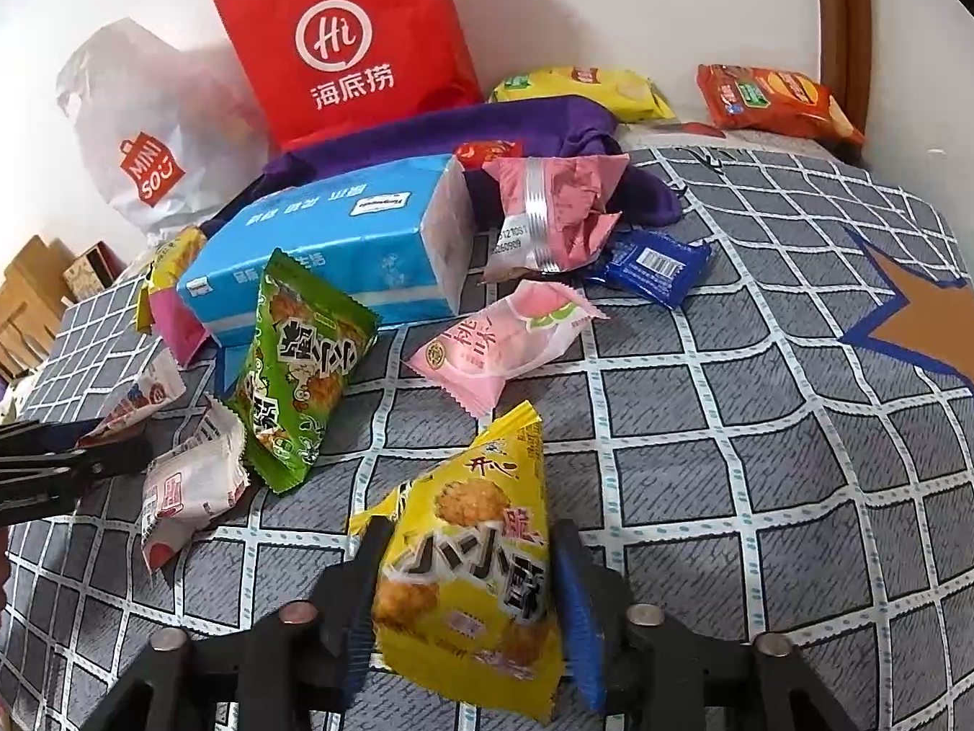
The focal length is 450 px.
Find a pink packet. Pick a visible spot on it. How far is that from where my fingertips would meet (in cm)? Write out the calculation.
Where the fingertips would meet: pixel (474, 537), depth ≈ 12.9 cm
Pink packet: pixel (525, 330), depth ≈ 15.8 cm
Forward = object depth - fingertip depth = 15.8 - 12.9 = 2.9 cm
Right of the fingertips ≈ 1.9 cm
Down from the fingertips ≈ -6.7 cm
Straight-line distance = √(forward² + right² + down²) = √(2.9² + 1.9² + (-6.7)²) = 7.5 cm
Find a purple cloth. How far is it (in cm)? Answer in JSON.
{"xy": [549, 132], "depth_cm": 33.3}
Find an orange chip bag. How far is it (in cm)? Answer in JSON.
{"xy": [769, 99], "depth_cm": 29.7}
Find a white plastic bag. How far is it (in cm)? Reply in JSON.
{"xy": [168, 145], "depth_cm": 35.5}
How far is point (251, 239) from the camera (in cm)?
20.0
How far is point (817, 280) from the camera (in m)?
0.171
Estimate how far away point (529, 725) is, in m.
0.102
